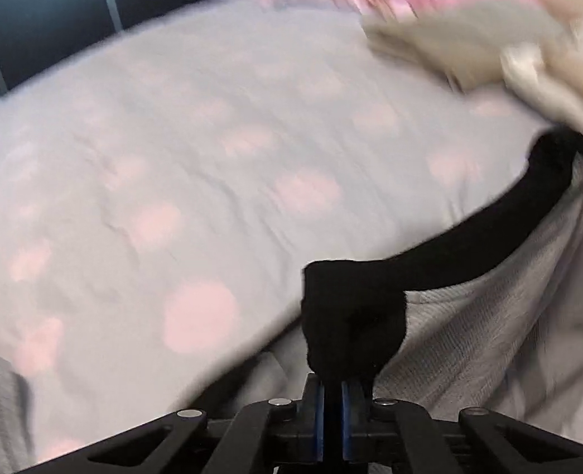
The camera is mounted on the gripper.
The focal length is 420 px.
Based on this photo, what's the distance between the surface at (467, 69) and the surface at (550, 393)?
51.2 centimetres.

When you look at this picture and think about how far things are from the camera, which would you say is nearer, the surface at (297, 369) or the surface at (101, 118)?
The surface at (297, 369).

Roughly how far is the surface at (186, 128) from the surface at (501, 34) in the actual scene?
58.1 centimetres.

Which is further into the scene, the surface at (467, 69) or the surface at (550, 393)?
The surface at (467, 69).

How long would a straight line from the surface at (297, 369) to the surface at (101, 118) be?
79.9 centimetres.

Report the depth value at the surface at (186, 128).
68.4 centimetres.

